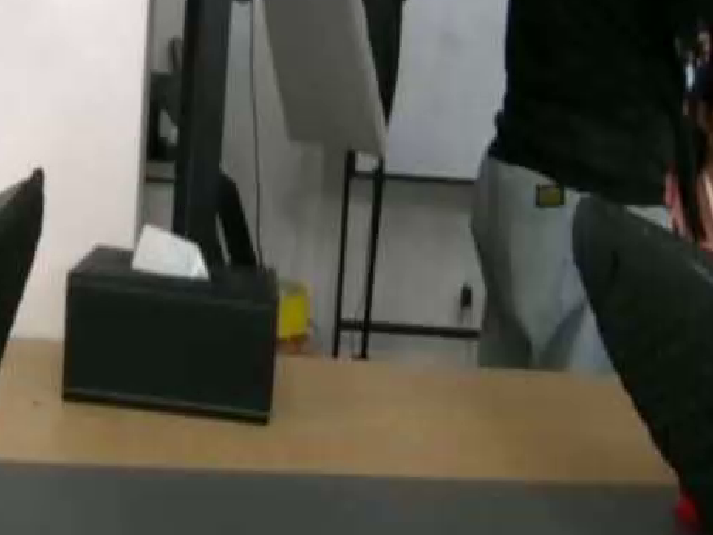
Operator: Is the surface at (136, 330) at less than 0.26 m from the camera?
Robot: No
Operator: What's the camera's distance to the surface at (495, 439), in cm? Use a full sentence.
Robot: The surface at (495, 439) sits 67.9 cm from the camera.
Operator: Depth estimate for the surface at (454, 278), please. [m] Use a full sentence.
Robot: The range from the camera to the surface at (454, 278) is 3.169 m.
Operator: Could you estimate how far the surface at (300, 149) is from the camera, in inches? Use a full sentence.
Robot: The surface at (300, 149) is at a depth of 117.7 in.
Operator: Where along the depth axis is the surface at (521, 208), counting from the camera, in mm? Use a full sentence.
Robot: From the viewpoint of this photo, the surface at (521, 208) is 1406 mm away.
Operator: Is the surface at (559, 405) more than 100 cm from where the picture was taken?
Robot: No
